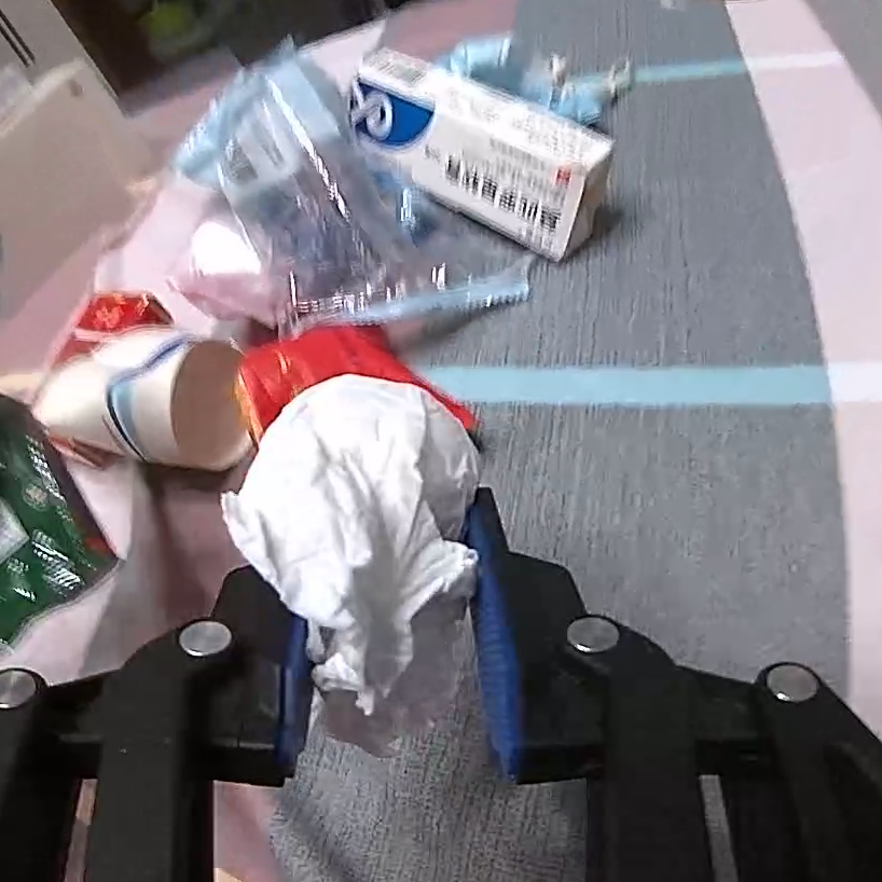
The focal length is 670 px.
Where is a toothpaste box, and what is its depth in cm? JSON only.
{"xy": [486, 151], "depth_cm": 26.5}
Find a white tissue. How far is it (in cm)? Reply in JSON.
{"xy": [355, 497], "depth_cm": 9.2}
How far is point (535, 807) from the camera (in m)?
0.140
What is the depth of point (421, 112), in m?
0.284
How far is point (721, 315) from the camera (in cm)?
21.6
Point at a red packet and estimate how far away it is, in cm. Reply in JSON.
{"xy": [277, 370], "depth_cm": 22.2}
